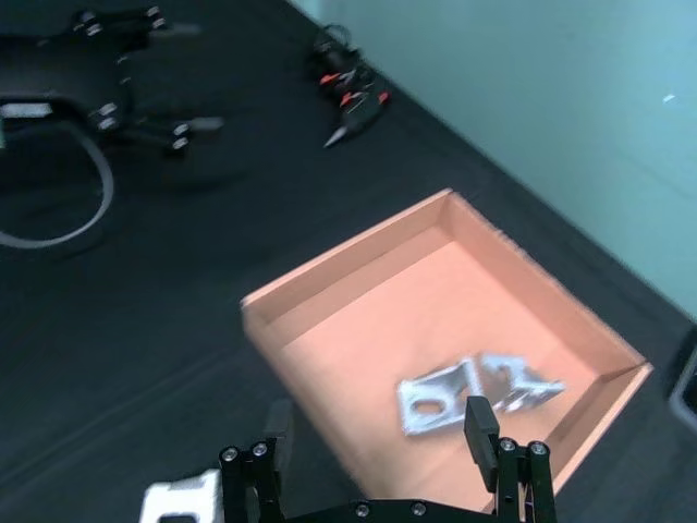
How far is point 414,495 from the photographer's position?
10.12 inches

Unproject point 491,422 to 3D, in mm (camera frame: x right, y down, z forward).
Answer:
(49, 55, 146)

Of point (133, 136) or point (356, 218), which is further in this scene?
point (356, 218)

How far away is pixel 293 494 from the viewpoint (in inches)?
9.78

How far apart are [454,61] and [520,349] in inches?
24.62

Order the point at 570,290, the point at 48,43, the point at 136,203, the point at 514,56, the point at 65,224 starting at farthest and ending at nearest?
the point at 514,56
the point at 570,290
the point at 136,203
the point at 65,224
the point at 48,43

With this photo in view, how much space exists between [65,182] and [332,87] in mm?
275

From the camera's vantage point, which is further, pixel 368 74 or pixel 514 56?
pixel 514 56

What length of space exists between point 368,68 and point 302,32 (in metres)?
0.171

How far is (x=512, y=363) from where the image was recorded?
0.314 m

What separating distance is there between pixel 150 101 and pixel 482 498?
1.491 feet

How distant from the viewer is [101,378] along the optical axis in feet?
0.881

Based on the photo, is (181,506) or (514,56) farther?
(514,56)

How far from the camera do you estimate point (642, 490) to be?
0.934ft

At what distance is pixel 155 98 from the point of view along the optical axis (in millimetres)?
439

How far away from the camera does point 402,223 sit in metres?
0.349

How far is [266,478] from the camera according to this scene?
0.416ft

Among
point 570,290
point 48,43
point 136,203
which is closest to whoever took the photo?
point 48,43

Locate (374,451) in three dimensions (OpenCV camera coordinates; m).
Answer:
(0.017, 0.119, 0.268)

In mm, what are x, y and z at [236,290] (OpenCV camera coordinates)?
(-83, 21, 323)

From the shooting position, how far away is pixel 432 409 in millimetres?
291

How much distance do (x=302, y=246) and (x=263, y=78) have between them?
24.6 cm

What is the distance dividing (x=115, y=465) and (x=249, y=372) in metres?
0.091
